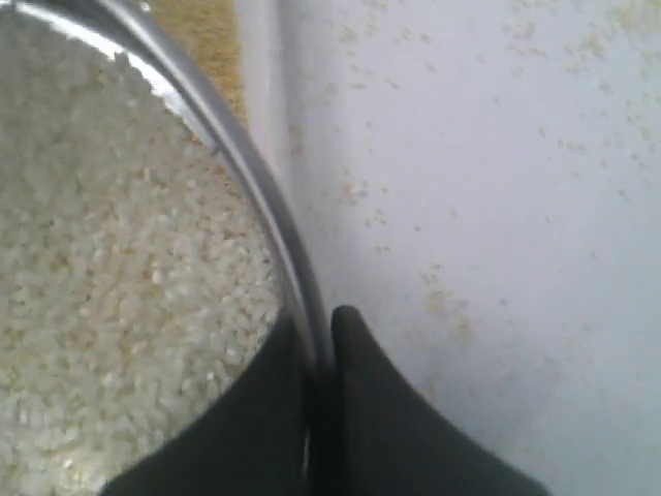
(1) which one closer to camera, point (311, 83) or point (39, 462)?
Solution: Point (39, 462)
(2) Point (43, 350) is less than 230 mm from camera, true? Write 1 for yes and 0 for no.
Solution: 1
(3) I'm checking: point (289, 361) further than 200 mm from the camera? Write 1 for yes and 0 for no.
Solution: 0
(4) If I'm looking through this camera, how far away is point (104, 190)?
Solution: ~143 mm
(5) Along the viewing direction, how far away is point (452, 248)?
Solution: ~181 mm
